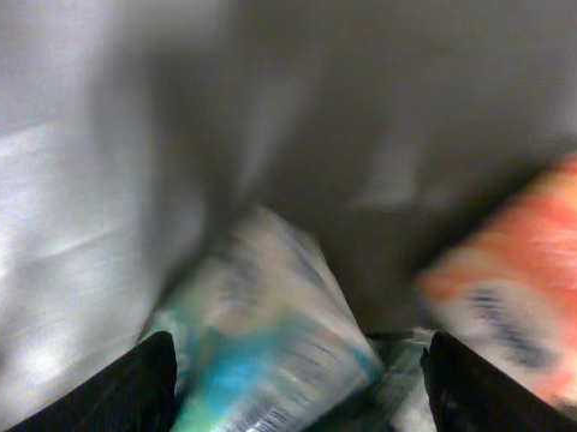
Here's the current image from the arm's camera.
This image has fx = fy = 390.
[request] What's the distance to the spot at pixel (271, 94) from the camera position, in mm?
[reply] The camera is 106 millimeters from the spot at pixel (271, 94).
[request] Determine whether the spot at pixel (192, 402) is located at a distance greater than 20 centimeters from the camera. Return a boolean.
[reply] false
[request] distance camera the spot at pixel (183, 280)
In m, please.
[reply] Close to 0.124 meters.
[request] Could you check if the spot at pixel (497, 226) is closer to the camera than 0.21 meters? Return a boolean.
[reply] true
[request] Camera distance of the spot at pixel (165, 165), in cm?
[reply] Depth: 10.7 centimeters.
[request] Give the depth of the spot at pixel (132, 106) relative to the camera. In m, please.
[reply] It's 0.098 meters away.
